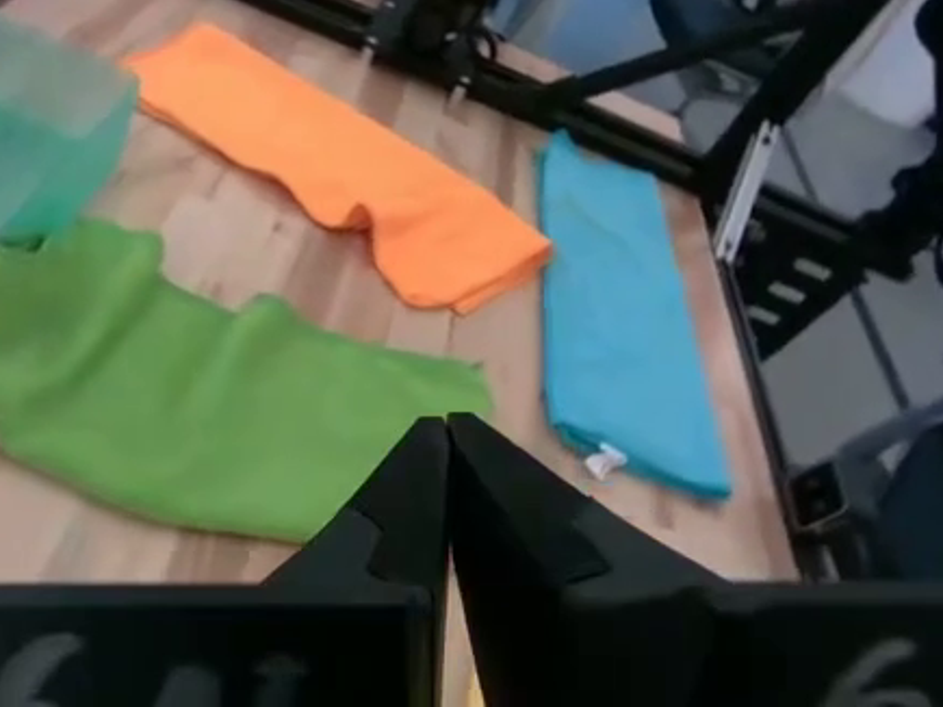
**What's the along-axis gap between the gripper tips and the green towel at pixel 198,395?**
0.266 meters

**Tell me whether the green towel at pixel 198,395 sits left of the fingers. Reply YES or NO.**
YES

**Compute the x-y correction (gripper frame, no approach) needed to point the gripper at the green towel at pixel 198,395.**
left: 0.113 meters, down: 0.120 meters

